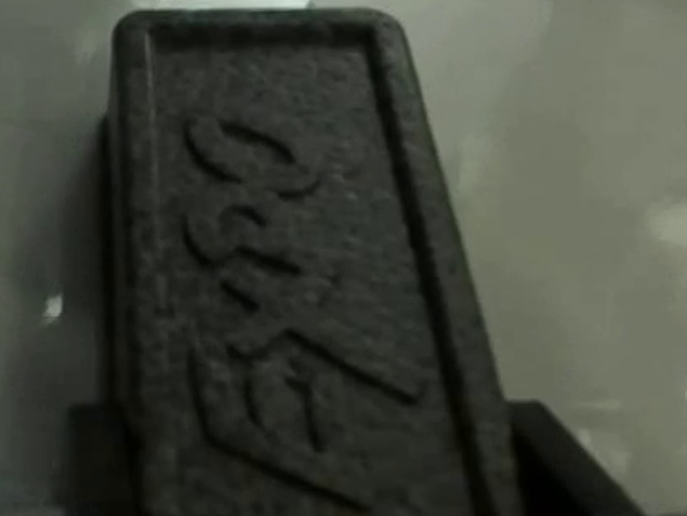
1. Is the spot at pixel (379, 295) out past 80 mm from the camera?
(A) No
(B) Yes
(B) Yes
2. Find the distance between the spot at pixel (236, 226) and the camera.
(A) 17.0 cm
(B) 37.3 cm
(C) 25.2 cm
(A) 17.0 cm
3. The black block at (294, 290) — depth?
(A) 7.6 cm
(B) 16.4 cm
(B) 16.4 cm
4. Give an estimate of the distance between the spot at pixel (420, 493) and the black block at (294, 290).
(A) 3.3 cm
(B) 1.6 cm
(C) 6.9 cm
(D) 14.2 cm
(A) 3.3 cm
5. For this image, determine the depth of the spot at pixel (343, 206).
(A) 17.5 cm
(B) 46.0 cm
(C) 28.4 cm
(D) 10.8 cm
(A) 17.5 cm
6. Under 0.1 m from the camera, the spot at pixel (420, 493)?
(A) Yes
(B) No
(B) No
